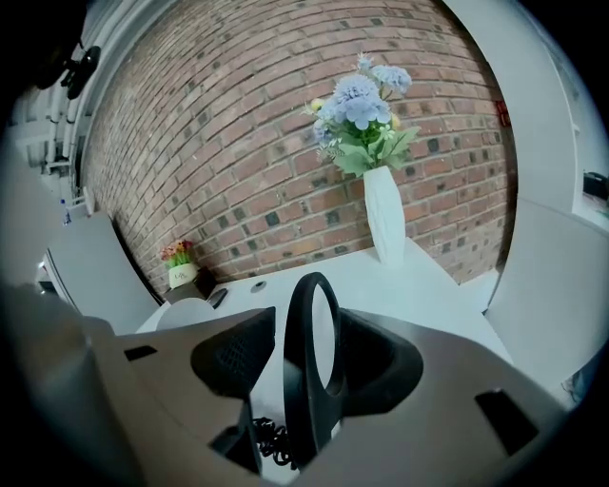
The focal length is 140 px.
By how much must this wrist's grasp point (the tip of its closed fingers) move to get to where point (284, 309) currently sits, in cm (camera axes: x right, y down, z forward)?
(-3.6, 10.4, 19.6)

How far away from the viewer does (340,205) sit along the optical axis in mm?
386

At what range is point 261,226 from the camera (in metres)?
0.44

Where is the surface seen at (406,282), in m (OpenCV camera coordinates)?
(0.192, 0.081, 0.230)

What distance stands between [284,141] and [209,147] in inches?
9.54

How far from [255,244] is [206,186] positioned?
0.26 metres

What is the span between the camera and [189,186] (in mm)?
415

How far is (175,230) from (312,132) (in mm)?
647

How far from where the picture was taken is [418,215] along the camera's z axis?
0.36 metres

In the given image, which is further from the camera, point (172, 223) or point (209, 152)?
point (172, 223)

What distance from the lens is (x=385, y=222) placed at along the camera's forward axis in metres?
0.25

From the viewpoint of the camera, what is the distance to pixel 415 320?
164mm

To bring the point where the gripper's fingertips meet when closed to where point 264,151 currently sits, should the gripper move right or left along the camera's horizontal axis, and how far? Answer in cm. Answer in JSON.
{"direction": "left", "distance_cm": 10.2}

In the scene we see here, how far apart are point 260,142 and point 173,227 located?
0.52m

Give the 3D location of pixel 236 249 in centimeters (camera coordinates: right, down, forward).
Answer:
(-24.3, 3.7, 49.0)

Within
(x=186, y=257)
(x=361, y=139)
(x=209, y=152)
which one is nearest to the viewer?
(x=361, y=139)

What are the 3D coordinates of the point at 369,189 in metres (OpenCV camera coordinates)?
(0.121, -0.092, 0.244)

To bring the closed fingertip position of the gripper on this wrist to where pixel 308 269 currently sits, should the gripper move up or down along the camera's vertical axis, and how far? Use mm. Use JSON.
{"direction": "down", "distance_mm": 35}

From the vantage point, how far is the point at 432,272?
0.22 metres

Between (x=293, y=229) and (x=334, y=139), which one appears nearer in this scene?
(x=334, y=139)

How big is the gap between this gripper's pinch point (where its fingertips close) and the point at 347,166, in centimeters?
21.9

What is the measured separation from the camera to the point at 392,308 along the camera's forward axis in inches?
7.88

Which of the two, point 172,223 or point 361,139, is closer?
point 361,139

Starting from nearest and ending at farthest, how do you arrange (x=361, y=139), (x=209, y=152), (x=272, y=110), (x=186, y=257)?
(x=361, y=139), (x=272, y=110), (x=209, y=152), (x=186, y=257)

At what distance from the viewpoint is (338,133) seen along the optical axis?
180 millimetres

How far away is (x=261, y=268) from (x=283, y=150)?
1.288ft

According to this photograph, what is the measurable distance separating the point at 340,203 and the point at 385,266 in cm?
20.2
